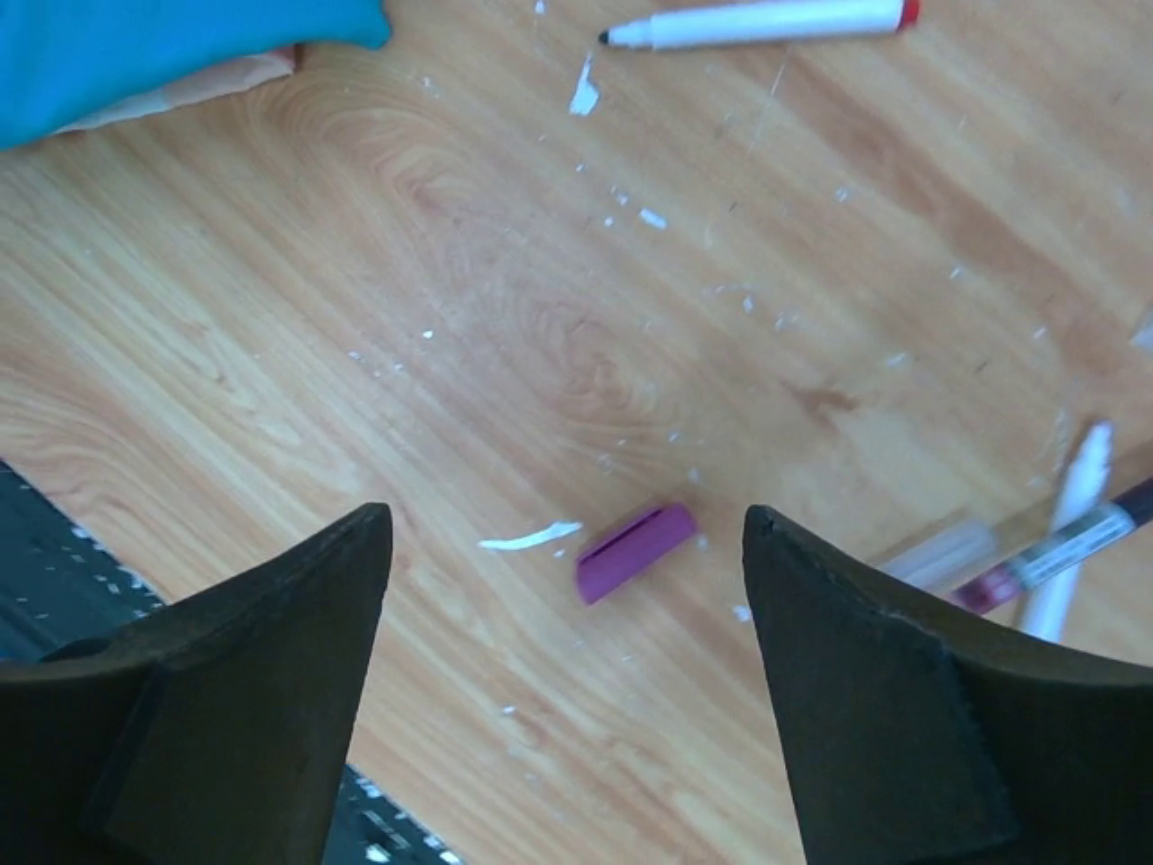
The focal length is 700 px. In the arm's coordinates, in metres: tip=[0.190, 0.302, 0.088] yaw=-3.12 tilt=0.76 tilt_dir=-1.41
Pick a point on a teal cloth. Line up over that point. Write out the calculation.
Teal cloth: at (74, 54)
Spot straight below the gripper: (581, 463)
Error right in the image ≈ -0.139 m
Error up in the image ≈ 0.118 m
Image right, in the arm's axes = (cos(yaw), sin(yaw)) = (cos(-3.12), sin(-3.12)) = (-1.000, -0.022)
Image up, in the arm's axes = (-sin(yaw), cos(yaw)) = (0.022, -1.000)
Move = error right × image right + error up × image up = -0.139 × (-1.000, -0.022) + 0.118 × (0.022, -1.000) = (0.142, -0.115) m
Goal = tip + move = (0.190, 0.302) + (0.142, -0.115) = (0.332, 0.187) m
Distance to move = √(0.142² + (-0.115)²) = 0.183 m
Lined up before the move (within 0.02 m)? 0.183 ≥ 0.02, so no
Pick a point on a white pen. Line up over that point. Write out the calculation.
White pen: at (1047, 604)
Spot straight below the gripper: (581, 463)
Error right in the image ≈ 0.137 m
Error up in the image ≈ -0.037 m
Image right, in the arm's axes = (cos(yaw), sin(yaw)) = (cos(-3.12), sin(-3.12)) = (-1.000, -0.022)
Image up, in the arm's axes = (-sin(yaw), cos(yaw)) = (0.022, -1.000)
Move = error right × image right + error up × image up = 0.137 × (-1.000, -0.022) + (-0.037) × (0.022, -1.000) = (-0.138, 0.034) m
Goal = tip + move = (0.190, 0.302) + (-0.138, 0.034) = (0.052, 0.336) m
Distance to move = √((-0.138)² + 0.034²) = 0.142 m
Lined up before the move (within 0.02 m)? 0.142 ≥ 0.02, so no
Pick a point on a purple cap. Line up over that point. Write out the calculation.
Purple cap: at (615, 559)
Spot straight below the gripper: (581, 463)
Error right in the image ≈ 0.011 m
Error up in the image ≈ -0.028 m
Image right, in the arm's axes = (cos(yaw), sin(yaw)) = (cos(-3.12), sin(-3.12)) = (-1.000, -0.022)
Image up, in the arm's axes = (-sin(yaw), cos(yaw)) = (0.022, -1.000)
Move = error right × image right + error up × image up = 0.011 × (-1.000, -0.022) + (-0.028) × (0.022, -1.000) = (-0.012, 0.028) m
Goal = tip + move = (0.190, 0.302) + (-0.012, 0.028) = (0.178, 0.330) m
Distance to move = √((-0.012)² + 0.028²) = 0.030 m
Lined up before the move (within 0.02 m)? 0.030 ≥ 0.02, so no
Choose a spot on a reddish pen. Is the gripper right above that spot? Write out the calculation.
Reddish pen: at (1119, 518)
Spot straight below the gripper: (581, 463)
Error right in the image ≈ 0.148 m
Error up in the image ≈ -0.008 m
Image right, in the arm's axes = (cos(yaw), sin(yaw)) = (cos(-3.12), sin(-3.12)) = (-1.000, -0.022)
Image up, in the arm's axes = (-sin(yaw), cos(yaw)) = (0.022, -1.000)
Move = error right × image right + error up × image up = 0.148 × (-1.000, -0.022) + (-0.008) × (0.022, -1.000) = (-0.148, 0.005) m
Goal = tip + move = (0.190, 0.302) + (-0.148, 0.005) = (0.042, 0.307) m
Distance to move = √((-0.148)² + 0.005²) = 0.148 m
Lined up (within 0.02 m)? 0.148 ≥ 0.02, so no
